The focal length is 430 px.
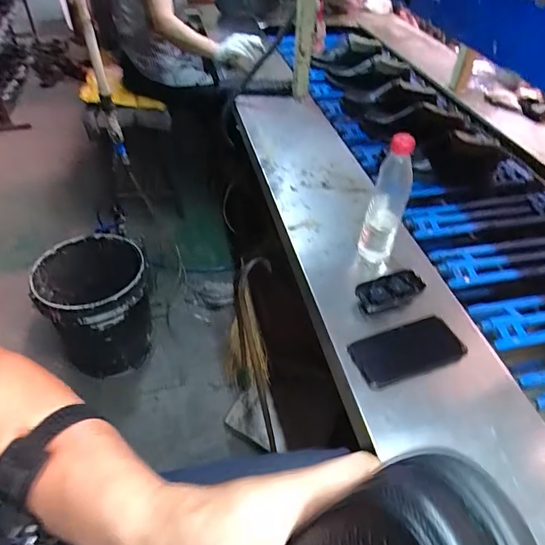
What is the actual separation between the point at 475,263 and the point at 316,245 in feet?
1.057

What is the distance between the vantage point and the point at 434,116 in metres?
1.122

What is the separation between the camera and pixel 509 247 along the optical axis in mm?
884

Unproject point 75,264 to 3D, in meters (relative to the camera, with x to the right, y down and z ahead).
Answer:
(-0.620, -0.026, 1.341)

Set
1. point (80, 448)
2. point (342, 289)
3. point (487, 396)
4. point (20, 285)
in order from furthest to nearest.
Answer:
point (20, 285)
point (342, 289)
point (487, 396)
point (80, 448)

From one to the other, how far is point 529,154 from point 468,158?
260 millimetres

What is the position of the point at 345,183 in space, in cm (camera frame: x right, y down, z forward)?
(16.4, -20.1, 96.0)

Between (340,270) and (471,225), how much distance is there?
379mm

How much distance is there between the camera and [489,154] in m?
1.041

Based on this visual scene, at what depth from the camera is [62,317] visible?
3.767 ft

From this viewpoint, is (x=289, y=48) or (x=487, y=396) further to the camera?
(x=289, y=48)

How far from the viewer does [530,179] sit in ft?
3.608

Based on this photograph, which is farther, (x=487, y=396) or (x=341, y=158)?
(x=341, y=158)

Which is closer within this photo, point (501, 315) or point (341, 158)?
point (501, 315)

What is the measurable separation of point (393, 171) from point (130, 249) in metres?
0.935

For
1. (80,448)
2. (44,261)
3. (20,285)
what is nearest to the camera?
(80,448)

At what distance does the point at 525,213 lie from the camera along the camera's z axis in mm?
972

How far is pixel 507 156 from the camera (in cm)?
110.3

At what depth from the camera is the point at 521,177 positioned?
3.561ft

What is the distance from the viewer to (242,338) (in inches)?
44.11

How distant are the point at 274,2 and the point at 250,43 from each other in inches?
32.59

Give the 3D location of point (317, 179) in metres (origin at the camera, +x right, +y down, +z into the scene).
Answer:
(0.101, -0.208, 0.957)

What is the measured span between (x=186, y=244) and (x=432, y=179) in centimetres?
119.0
